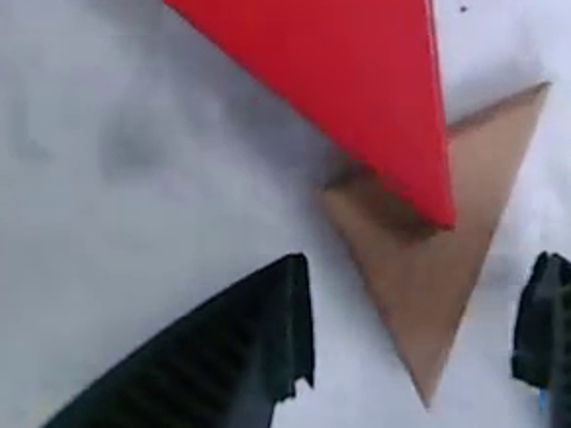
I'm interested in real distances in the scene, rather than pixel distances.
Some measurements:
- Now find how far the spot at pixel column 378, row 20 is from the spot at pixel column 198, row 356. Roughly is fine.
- 2 inches.
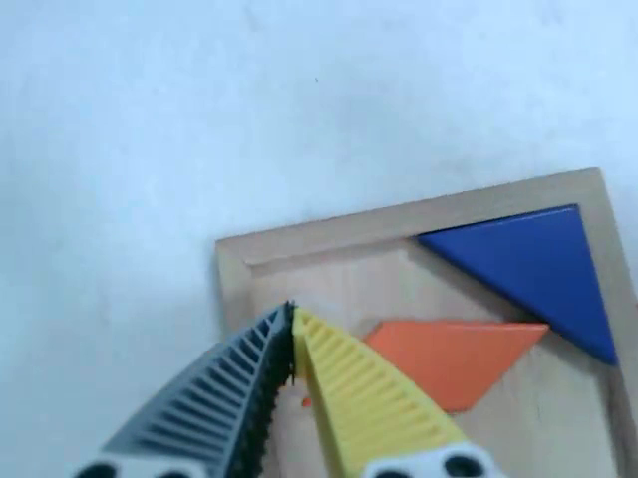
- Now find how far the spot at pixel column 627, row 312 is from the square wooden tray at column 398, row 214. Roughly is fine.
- 3 inches.
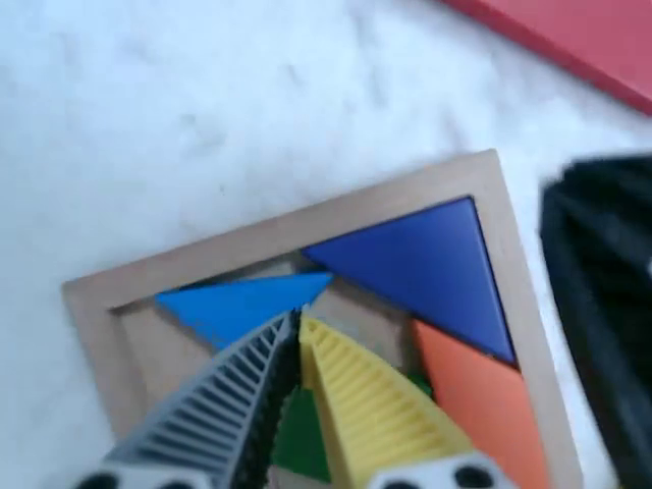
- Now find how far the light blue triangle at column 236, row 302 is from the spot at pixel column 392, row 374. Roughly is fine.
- 2 inches.
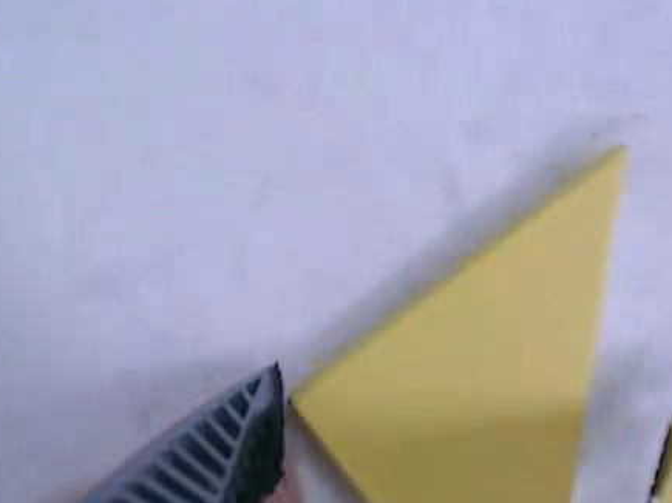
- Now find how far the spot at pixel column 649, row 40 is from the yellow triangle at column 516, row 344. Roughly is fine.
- 2 inches.
